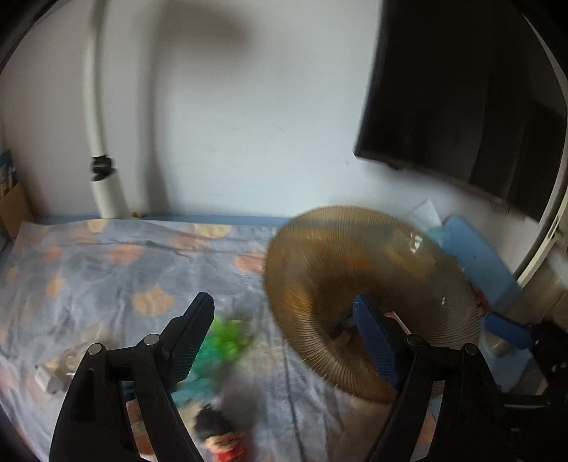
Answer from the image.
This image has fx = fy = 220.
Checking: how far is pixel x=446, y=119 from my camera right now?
The camera is 194 mm from pixel x=446, y=119.
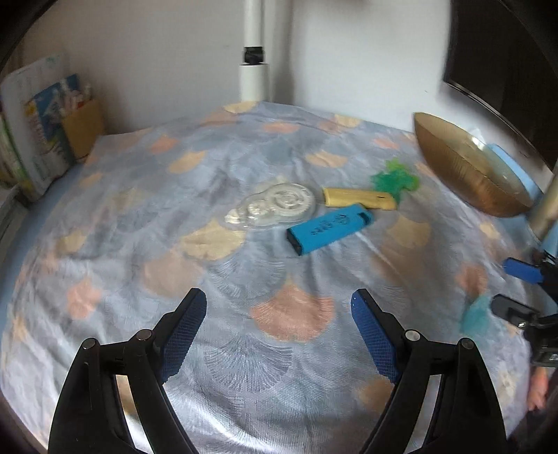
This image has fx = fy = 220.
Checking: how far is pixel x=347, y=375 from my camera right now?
The camera is 109 mm from pixel x=347, y=375.
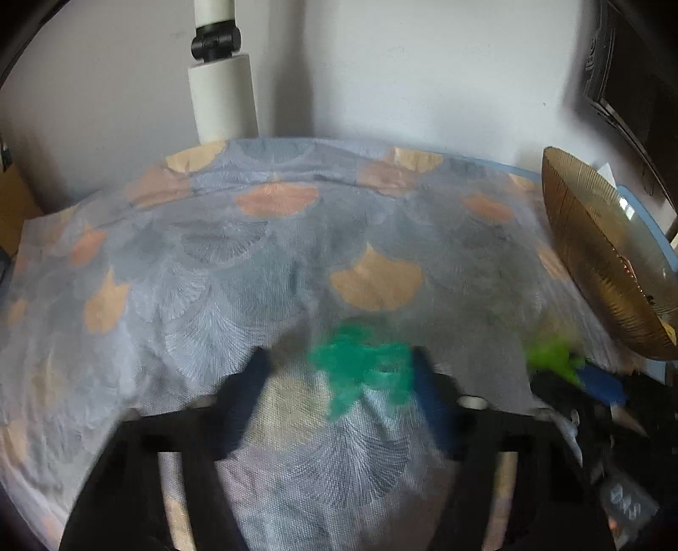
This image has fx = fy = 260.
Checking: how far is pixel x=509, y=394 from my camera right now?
The camera is 113 mm from pixel x=509, y=394.
